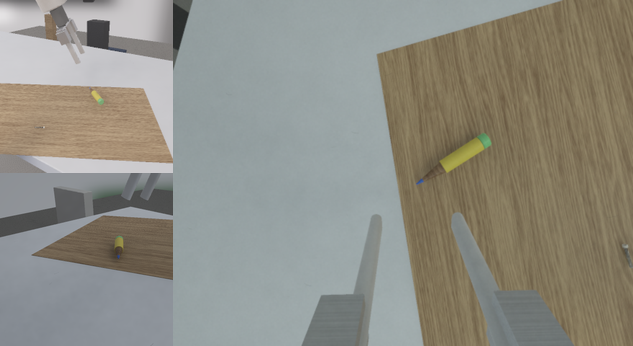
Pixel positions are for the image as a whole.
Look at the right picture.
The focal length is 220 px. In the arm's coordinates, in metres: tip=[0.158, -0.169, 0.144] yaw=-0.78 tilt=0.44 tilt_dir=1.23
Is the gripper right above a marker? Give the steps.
Marker: at (458, 156)
Spot straight below the gripper: (428, 204)
Gap right in the picture ≈ 0.038 m
Gap up in the picture ≈ 0.058 m
Picture right, in the arm's axes = (cos(yaw), sin(yaw)) = (cos(-0.78), sin(-0.78)) = (0.711, -0.703)
Picture up, in the arm's axes = (-sin(yaw), cos(yaw)) = (0.703, 0.711)
Move = gap right × picture right + gap up × picture up = 0.038 × (0.711, -0.703) + 0.058 × (0.703, 0.711) = (0.068, 0.015) m
Goal = tip + move = (0.158, -0.169) + (0.068, 0.015) = (0.226, -0.154) m
Length of the move = √(0.068² + 0.015²) = 0.070 m
Lined up (within 0.02 m)? 0.070 ≥ 0.02, so no
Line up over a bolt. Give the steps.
Bolt: at (627, 255)
Spot straight below the gripper: (428, 204)
Gap right in the picture ≈ 0.210 m
Gap up in the picture ≈ -0.053 m
Picture right, in the arm's axes = (cos(yaw), sin(yaw)) = (cos(-0.78), sin(-0.78)) = (0.711, -0.703)
Picture up, in the arm's axes = (-sin(yaw), cos(yaw)) = (0.703, 0.711)
Move = gap right × picture right + gap up × picture up = 0.210 × (0.711, -0.703) + (-0.053) × (0.703, 0.711) = (0.112, -0.185) m
Goal = tip + move = (0.158, -0.169) + (0.112, -0.185) = (0.270, -0.354) m
Length of the move = √(0.112² + (-0.185)²) = 0.216 m
Already lined up (within 0.02 m)? 0.216 ≥ 0.02, so no
